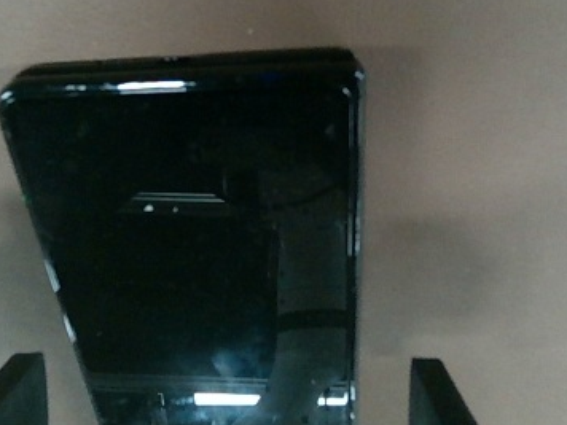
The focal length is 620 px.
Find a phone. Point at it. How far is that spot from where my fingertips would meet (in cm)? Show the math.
Where the fingertips would meet: at (234, 371), depth ≈ 16.4 cm
Phone: at (199, 290), depth ≈ 14.0 cm
Forward = object depth - fingertip depth = 14.0 - 16.4 = -2.4 cm
Right of the fingertips ≈ -0.6 cm
Down from the fingertips ≈ -2.7 cm
Total distance = √(forward² + right² + down²) = √((-2.4)² + (-0.6)² + (-2.7)²) = 3.7 cm
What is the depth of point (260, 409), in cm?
16.1
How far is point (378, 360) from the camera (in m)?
0.169
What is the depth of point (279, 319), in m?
0.144
